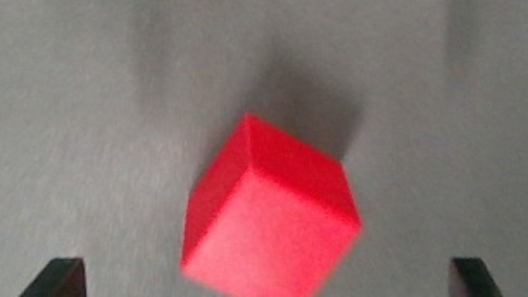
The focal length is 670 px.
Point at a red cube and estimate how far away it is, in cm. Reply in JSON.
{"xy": [271, 213], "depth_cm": 16.5}
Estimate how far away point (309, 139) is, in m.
0.204
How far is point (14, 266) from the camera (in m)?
0.204
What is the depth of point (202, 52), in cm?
19.6
